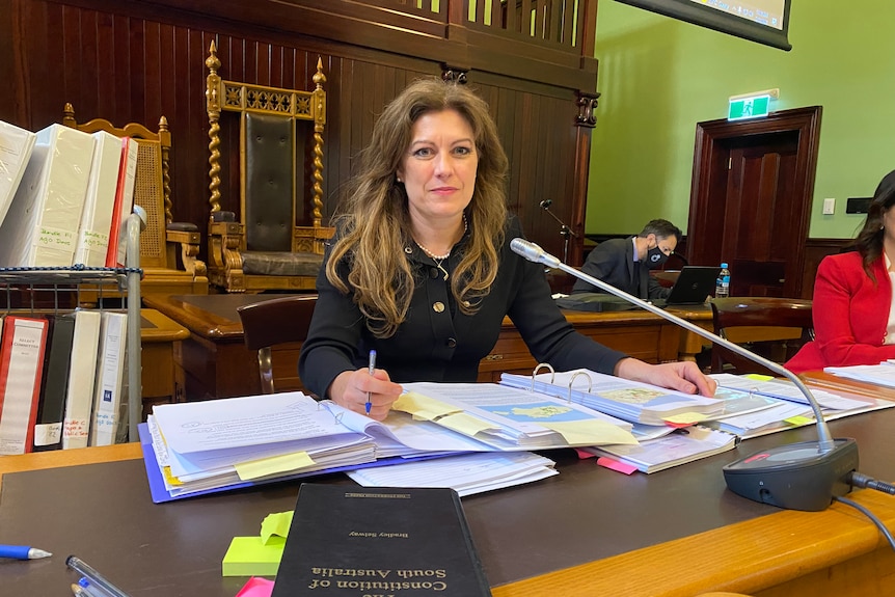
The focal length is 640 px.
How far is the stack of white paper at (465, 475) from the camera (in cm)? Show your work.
Edges: (359, 485), (554, 463)
True span ≈ 21.4 cm
Span in the image = √((554 - 359)² + (485 - 463)²) = 196 px
Distance = focal length × true span / span in the image = 640 × 21.4 / 196 = 69.9 cm
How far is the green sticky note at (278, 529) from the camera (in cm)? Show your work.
Edges: (260, 525), (291, 525)
True span ≈ 2.6 cm
Span in the image = 291 - 260 = 31 px
Distance = focal length × true span / span in the image = 640 × 2.6 / 31 = 53.7 cm
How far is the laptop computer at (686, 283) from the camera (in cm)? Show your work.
Edges: (658, 288), (716, 287)
True span ≈ 27.4 cm
Span in the image = √((716 - 658)² + (288 - 287)²) = 58 px
Distance = focal length × true span / span in the image = 640 × 27.4 / 58 = 302.3 cm
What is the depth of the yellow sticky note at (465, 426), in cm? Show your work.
Edges: (435, 423), (495, 427)
True span ≈ 7.4 cm
Span in the image = √((495 - 435)² + (427 - 423)²) = 60 px
Distance = focal length × true span / span in the image = 640 × 7.4 / 60 = 78.9 cm
